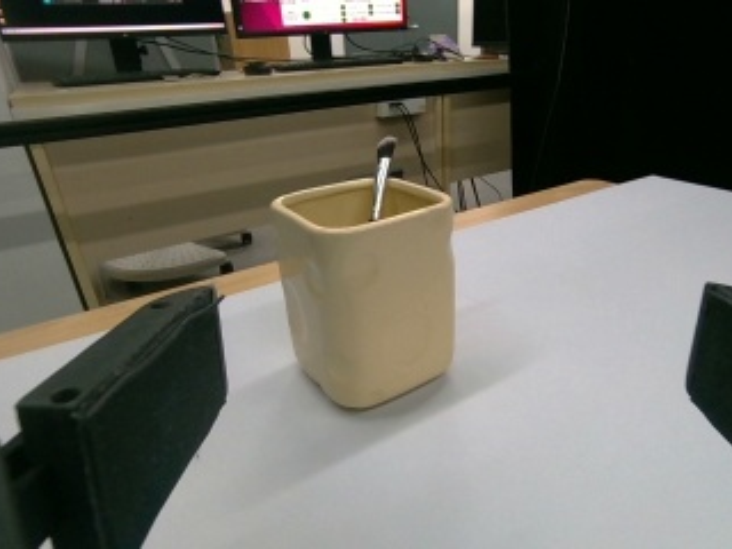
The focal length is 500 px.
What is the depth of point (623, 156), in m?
1.557
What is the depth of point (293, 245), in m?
0.252
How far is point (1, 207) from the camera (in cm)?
112.9
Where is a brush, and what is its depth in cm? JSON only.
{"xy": [380, 174], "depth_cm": 30.4}
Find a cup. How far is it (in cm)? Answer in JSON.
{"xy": [369, 289], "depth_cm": 24.5}
